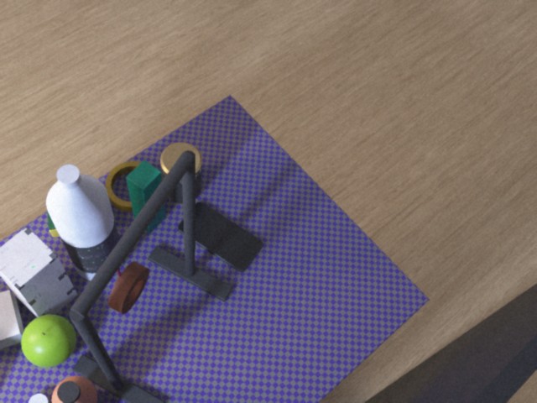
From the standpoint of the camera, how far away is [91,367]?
3.407 ft

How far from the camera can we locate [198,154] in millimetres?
1128

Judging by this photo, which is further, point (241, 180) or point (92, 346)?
point (241, 180)

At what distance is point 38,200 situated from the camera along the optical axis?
6.589 feet

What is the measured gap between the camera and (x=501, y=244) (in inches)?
83.13

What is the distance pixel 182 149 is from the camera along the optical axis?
1.129 m

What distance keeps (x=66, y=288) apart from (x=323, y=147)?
132.1cm

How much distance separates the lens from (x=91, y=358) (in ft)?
3.467

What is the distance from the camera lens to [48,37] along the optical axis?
229.9 centimetres

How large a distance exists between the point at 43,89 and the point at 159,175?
4.459 feet

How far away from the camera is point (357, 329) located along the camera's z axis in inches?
44.38

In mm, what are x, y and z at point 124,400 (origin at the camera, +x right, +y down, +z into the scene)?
(-234, 324, 1025)

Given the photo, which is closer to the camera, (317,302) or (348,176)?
(317,302)

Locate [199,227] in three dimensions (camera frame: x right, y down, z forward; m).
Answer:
(-0.129, 0.049, 1.174)

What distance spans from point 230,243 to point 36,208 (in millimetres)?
1062

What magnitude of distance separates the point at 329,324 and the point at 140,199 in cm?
39.8

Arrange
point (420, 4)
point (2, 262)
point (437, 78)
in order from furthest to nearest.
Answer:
point (420, 4) > point (437, 78) > point (2, 262)

